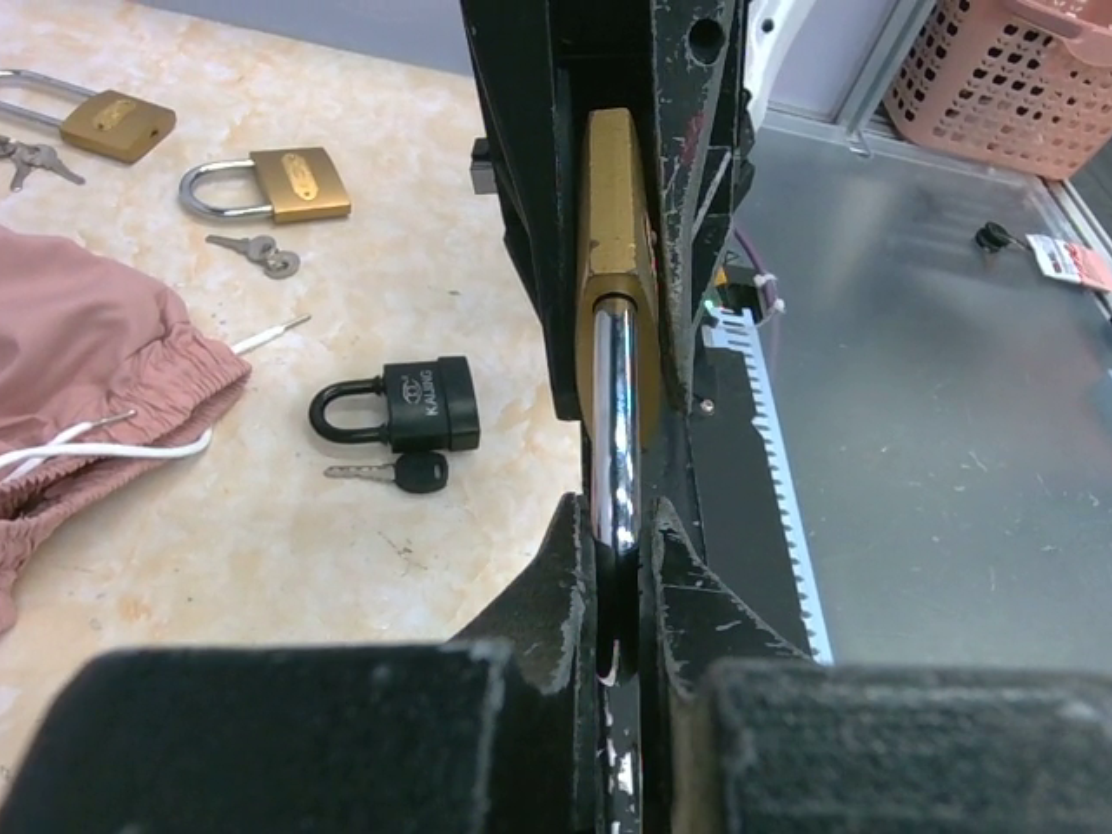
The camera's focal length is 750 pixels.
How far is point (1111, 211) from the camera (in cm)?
280.4
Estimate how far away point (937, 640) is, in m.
0.43
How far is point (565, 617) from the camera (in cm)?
8.6
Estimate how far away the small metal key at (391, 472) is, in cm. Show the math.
True span: about 6.4 cm
Edges: (324, 472), (447, 472)
Apparent span = 447 - 324 = 123 px
Depth = focal length * true span / apparent span = 750 * 6.4 / 123 = 39.0 cm
